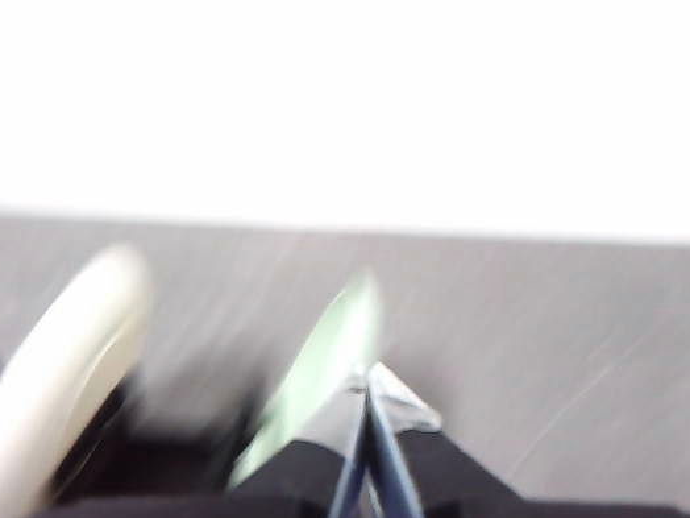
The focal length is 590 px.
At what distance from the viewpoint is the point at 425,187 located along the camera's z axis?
0.80m

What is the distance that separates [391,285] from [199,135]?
353 millimetres

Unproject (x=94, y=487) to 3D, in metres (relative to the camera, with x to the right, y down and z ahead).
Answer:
(-0.186, 0.170, 0.449)

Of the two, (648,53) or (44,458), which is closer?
(44,458)

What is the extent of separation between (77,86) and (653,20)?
72.3 centimetres

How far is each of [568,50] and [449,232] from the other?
0.26 meters

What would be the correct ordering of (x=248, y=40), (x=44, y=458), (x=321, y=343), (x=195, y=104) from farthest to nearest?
(x=195, y=104) > (x=248, y=40) > (x=321, y=343) > (x=44, y=458)

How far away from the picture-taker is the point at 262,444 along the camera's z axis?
0.47 m

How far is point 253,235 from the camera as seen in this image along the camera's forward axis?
0.82 m

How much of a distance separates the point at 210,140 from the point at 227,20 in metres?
0.17

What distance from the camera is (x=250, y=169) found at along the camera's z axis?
846mm

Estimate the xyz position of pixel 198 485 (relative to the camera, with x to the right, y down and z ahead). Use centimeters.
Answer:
(-11.5, 17.8, 46.9)

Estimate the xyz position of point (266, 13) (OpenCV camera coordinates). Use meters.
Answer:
(-0.092, -0.291, 0.716)

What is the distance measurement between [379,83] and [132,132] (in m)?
0.37

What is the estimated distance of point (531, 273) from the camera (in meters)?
0.70

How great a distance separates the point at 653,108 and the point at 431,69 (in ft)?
0.85

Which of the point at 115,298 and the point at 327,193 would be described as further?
the point at 327,193

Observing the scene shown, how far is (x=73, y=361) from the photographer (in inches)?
13.85

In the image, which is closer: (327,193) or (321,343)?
(321,343)

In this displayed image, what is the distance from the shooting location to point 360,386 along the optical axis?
11.8cm

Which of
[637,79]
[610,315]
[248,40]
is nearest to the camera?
[610,315]

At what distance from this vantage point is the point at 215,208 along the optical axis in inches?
35.01

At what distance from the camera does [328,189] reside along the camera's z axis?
83.5 centimetres
